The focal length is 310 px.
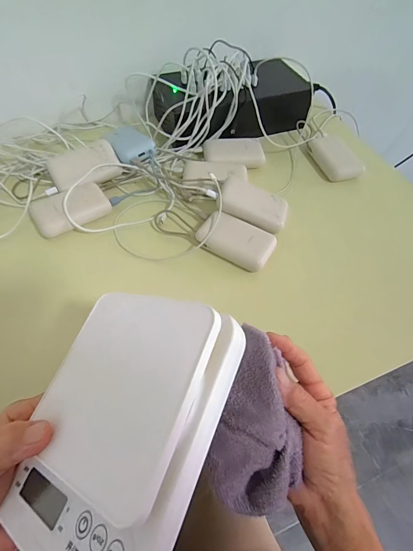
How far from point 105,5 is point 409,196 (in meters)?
1.286

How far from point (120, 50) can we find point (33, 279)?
1228 millimetres

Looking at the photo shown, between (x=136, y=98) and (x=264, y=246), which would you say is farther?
(x=136, y=98)

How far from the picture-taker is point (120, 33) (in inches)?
48.03

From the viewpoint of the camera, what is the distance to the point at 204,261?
1.437 ft

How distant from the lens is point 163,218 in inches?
18.48

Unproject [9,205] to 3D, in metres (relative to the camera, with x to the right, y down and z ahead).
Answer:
(-0.302, -0.106, 0.477)

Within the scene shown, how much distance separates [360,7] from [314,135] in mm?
799

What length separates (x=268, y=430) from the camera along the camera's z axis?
235 millimetres

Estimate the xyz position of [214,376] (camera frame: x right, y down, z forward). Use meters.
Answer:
(0.005, 0.060, 0.187)

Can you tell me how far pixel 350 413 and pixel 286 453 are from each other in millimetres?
933

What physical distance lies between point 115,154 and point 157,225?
0.486ft

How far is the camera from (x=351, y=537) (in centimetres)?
24.4

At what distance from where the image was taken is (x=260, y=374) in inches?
9.78

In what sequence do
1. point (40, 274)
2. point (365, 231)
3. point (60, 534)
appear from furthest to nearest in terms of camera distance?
1. point (365, 231)
2. point (40, 274)
3. point (60, 534)

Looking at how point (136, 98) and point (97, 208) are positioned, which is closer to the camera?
point (97, 208)

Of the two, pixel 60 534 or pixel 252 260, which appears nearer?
pixel 60 534

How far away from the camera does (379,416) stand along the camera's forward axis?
102.6 centimetres

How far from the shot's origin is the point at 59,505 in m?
0.194

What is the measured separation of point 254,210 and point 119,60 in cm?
118.2

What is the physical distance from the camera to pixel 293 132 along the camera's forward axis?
0.612 meters

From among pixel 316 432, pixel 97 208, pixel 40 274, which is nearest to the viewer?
pixel 316 432

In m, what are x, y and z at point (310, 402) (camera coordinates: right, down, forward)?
(0.086, 0.104, 0.256)
